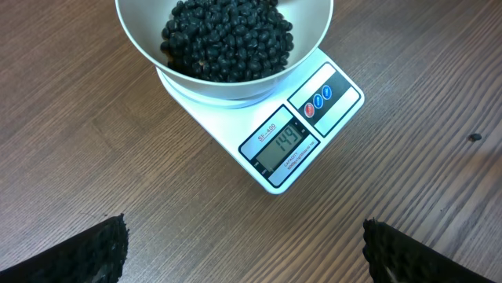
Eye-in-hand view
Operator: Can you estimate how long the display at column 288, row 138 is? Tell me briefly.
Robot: close to 2 inches
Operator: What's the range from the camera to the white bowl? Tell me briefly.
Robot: Its depth is about 9 inches.
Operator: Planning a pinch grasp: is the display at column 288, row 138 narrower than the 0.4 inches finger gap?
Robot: no
